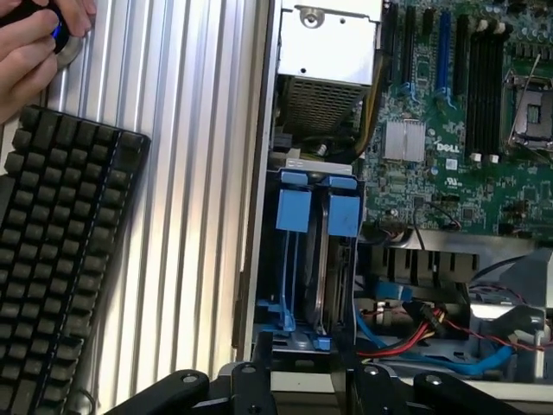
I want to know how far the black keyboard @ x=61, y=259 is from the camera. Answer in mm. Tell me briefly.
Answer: 320 mm from the camera.
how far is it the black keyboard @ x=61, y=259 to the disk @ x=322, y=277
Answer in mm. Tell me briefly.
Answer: approx 252 mm
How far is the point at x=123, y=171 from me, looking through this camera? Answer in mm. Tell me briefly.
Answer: 334 mm from the camera.
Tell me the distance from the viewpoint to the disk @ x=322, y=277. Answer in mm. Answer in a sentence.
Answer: The disk @ x=322, y=277 sits about 227 mm away.
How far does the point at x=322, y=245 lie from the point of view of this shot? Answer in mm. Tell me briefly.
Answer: Approximately 228 mm.
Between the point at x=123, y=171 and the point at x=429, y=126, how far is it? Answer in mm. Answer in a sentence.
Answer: My estimate is 327 mm.
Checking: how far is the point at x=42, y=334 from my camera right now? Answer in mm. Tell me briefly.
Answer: About 317 mm from the camera.
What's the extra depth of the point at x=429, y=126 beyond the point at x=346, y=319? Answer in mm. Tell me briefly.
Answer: 149 mm farther.
